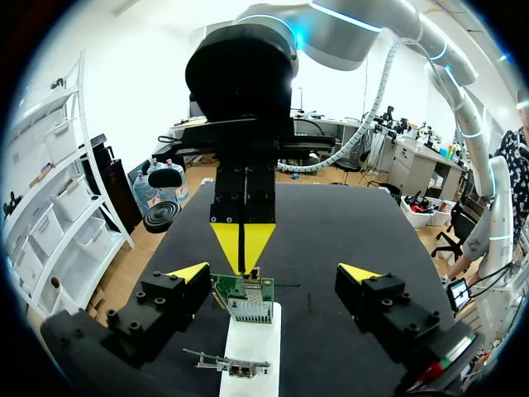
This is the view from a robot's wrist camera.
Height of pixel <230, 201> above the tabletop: 20.8 cm
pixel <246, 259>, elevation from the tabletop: 18.1 cm
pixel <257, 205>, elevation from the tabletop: 20.7 cm
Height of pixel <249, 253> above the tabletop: 18.4 cm
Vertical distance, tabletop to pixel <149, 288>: 21.9 cm
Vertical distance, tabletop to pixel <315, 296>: 0.0 cm
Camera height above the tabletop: 28.7 cm
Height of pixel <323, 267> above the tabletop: 0.0 cm
